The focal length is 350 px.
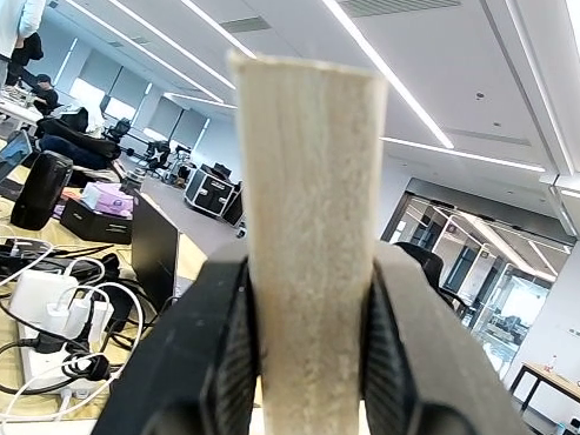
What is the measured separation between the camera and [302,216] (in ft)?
0.215

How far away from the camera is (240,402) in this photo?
65mm

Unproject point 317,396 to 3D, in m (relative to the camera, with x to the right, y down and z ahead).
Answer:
(0.006, 0.040, 0.078)

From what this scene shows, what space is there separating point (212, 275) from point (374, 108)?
0.147 feet

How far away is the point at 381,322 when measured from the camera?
63 millimetres

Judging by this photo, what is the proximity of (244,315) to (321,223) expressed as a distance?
24 millimetres

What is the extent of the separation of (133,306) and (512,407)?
886 mm

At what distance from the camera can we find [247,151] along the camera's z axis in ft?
0.208

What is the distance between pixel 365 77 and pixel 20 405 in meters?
0.596

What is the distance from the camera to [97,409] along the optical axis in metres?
0.511

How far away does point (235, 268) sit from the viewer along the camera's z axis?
75mm

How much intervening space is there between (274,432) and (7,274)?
854mm

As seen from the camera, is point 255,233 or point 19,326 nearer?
point 255,233

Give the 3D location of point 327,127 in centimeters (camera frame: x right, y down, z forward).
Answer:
(0.7, -1.5, 6.2)

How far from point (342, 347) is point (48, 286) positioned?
2.125 ft

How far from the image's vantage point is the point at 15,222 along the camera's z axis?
3.231 ft

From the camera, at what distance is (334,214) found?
0.213ft

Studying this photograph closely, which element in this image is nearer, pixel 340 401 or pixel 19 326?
pixel 340 401

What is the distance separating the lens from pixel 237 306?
0.067m

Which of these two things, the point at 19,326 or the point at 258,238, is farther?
the point at 19,326

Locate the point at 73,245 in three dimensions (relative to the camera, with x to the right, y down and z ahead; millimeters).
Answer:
(-610, 81, 1048)
